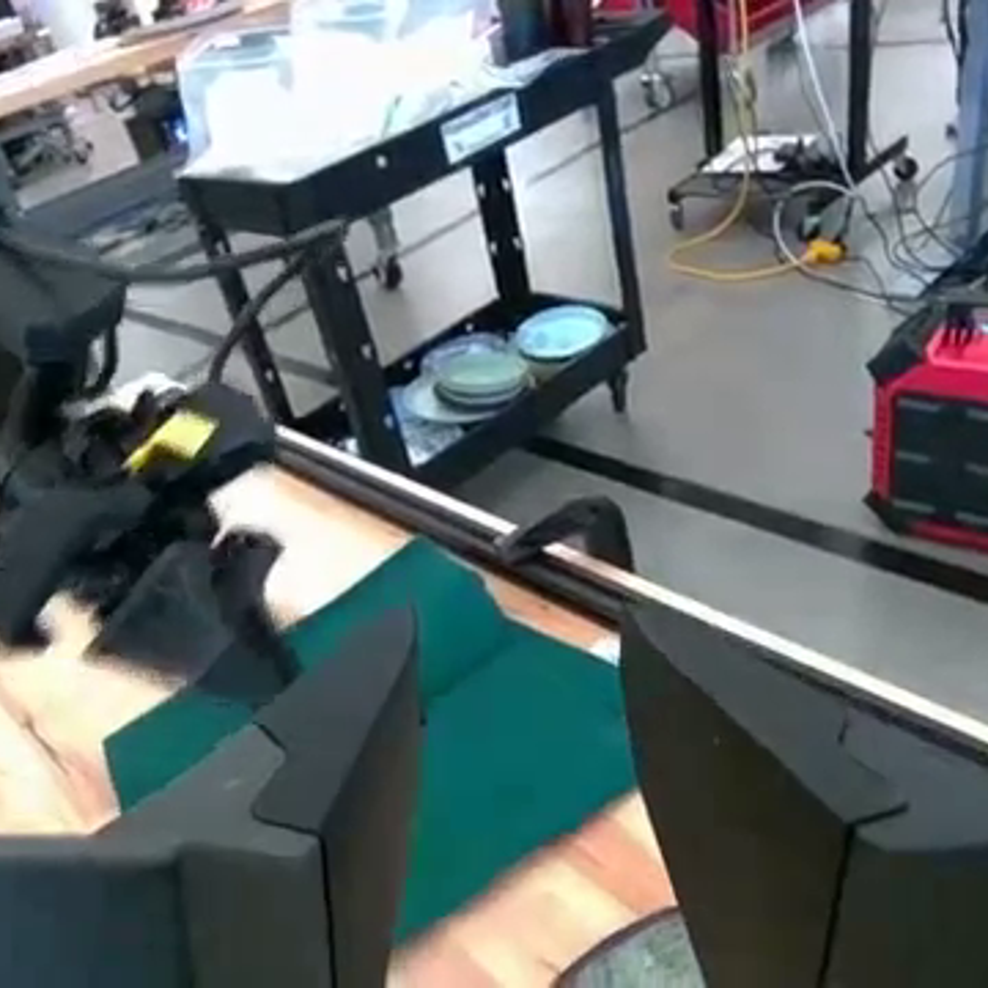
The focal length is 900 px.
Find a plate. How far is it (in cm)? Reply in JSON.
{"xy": [563, 330], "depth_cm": 210.7}
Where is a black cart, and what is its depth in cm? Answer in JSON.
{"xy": [459, 141], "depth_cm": 161.8}
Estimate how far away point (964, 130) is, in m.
2.393
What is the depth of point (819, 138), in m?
2.958
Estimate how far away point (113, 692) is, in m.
0.566
